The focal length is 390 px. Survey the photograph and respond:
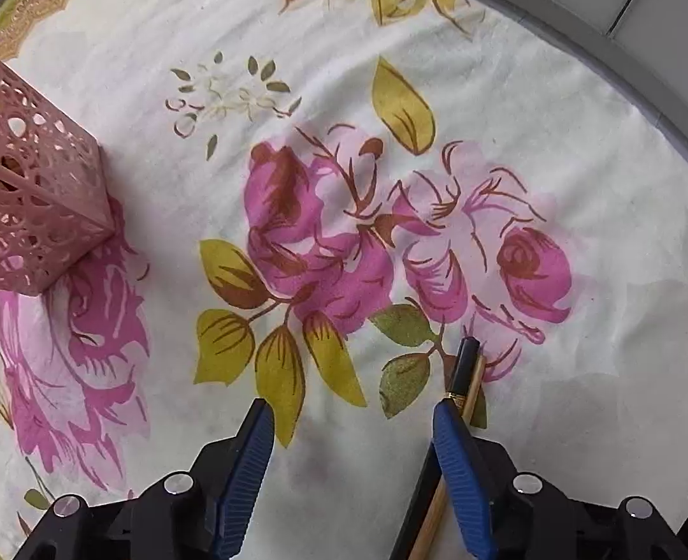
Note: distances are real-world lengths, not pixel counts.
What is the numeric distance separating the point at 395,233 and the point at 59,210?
14.0 cm

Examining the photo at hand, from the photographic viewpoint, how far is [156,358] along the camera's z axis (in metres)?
0.153

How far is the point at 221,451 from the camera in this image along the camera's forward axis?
3.59 inches

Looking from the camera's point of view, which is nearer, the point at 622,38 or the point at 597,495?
the point at 597,495

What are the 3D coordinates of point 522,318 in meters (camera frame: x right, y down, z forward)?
(0.069, 0.014, 0.140)

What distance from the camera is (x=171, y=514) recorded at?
6.4 cm

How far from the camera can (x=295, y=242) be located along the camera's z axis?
0.513 feet

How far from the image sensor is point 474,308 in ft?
0.469

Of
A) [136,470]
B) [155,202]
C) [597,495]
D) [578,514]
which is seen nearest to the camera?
[578,514]

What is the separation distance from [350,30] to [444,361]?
0.166 metres

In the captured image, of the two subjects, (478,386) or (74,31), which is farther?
(74,31)

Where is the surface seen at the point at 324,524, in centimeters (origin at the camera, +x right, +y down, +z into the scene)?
(-0.8, 9.5, 13.2)

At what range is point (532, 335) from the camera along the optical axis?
13.8 centimetres

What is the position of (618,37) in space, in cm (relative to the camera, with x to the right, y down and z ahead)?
(40.5, -38.1, 39.9)

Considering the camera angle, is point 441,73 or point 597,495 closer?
point 597,495

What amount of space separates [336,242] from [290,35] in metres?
0.121

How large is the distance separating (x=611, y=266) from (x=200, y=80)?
8.54 inches

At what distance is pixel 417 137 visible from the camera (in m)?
0.159

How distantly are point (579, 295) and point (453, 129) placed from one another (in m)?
0.087

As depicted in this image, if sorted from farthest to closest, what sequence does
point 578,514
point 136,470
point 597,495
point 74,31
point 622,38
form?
point 622,38 → point 74,31 → point 136,470 → point 597,495 → point 578,514

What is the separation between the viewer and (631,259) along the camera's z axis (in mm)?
137

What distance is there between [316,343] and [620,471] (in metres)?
0.142

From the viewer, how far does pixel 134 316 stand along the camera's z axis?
15.8cm
